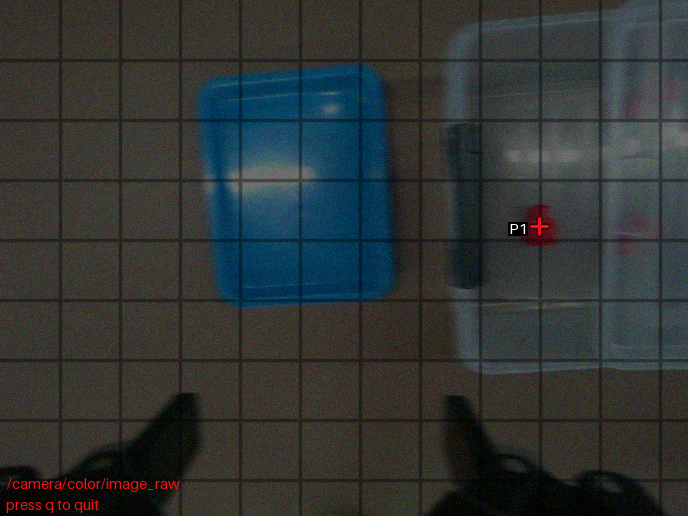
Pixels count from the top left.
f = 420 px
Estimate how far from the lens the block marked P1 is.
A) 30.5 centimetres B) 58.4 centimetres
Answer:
B
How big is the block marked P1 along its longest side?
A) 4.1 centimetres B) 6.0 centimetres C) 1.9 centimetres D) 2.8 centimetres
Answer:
B
